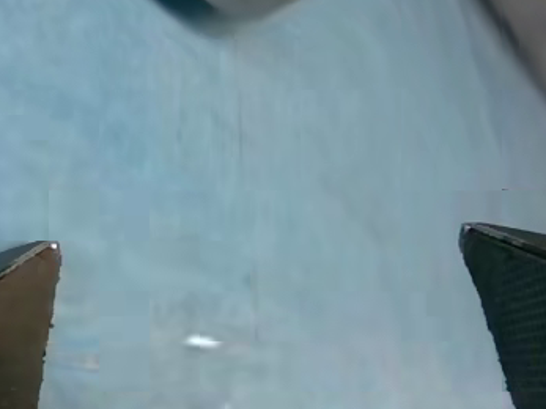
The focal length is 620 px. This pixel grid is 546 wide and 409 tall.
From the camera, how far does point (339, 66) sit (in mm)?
251

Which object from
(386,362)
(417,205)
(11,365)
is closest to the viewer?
(11,365)

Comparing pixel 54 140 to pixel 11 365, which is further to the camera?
pixel 54 140

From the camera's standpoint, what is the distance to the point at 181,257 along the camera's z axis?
14.3cm

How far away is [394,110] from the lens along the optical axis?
29.0 centimetres

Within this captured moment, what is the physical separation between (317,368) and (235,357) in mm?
36

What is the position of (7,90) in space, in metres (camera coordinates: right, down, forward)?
(-0.051, -0.022, 0.112)

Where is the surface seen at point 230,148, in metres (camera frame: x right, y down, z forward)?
(-0.012, -0.016, 0.172)

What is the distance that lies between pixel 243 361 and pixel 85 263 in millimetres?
51

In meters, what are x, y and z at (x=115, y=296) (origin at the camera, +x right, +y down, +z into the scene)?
(-0.031, 0.019, 0.122)

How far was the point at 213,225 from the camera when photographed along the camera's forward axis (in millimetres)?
156

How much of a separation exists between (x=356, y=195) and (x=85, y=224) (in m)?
0.129

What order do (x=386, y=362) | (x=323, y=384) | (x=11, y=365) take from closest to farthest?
(x=11, y=365) → (x=323, y=384) → (x=386, y=362)

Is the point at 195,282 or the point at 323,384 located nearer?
the point at 195,282

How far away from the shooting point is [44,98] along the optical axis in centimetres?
12.0

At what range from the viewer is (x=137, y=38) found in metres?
0.150

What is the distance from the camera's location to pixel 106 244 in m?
0.124

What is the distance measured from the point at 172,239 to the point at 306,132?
0.085 m

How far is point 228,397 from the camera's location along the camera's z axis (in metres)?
0.144

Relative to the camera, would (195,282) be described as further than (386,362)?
No

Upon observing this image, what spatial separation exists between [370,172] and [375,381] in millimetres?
82

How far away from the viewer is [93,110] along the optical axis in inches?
5.15

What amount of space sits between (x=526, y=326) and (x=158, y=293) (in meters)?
0.073
